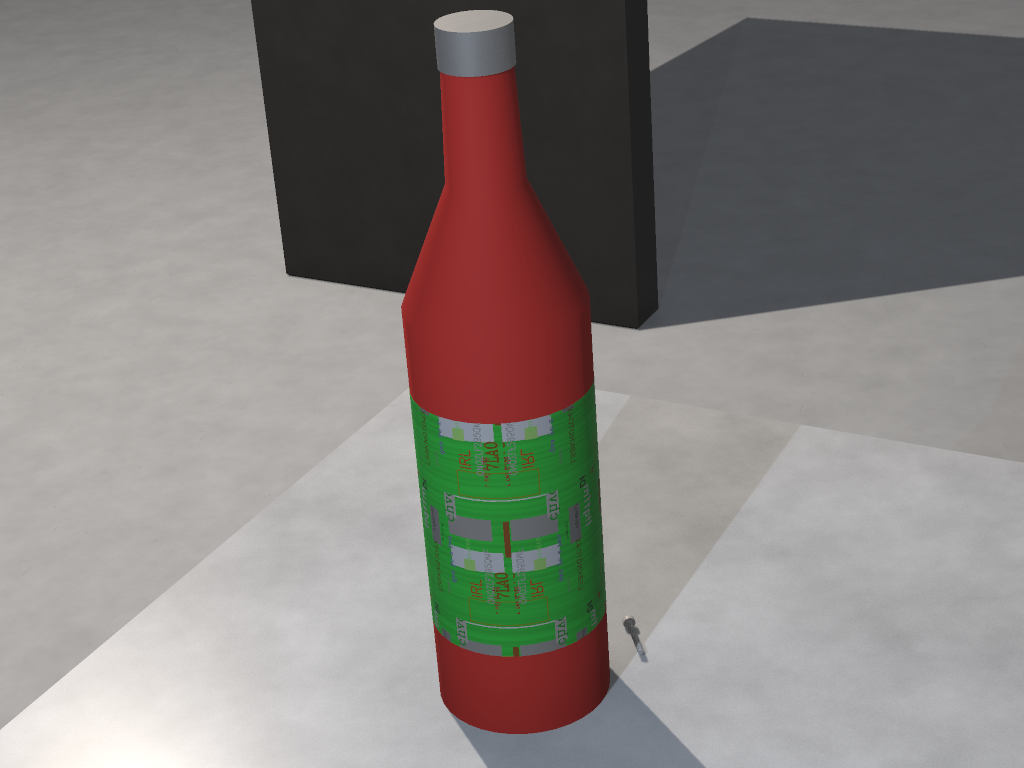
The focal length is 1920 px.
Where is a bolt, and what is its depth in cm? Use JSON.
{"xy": [630, 625], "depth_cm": 88.0}
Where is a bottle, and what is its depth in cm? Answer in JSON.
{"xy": [504, 416], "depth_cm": 75.1}
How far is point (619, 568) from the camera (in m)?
0.93
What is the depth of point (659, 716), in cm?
82.3
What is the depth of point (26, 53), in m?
4.03
